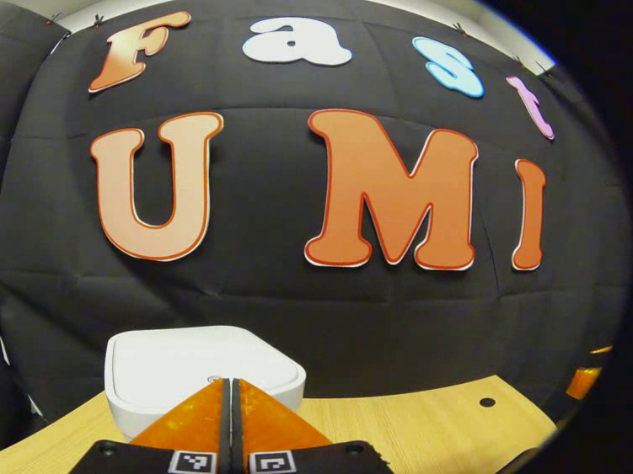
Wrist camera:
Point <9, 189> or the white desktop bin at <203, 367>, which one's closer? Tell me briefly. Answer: Looks like the white desktop bin at <203, 367>.
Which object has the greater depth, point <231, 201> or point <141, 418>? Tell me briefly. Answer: Point <231, 201>, I'd say.
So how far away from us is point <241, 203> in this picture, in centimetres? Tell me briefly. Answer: That's 45.9 cm.
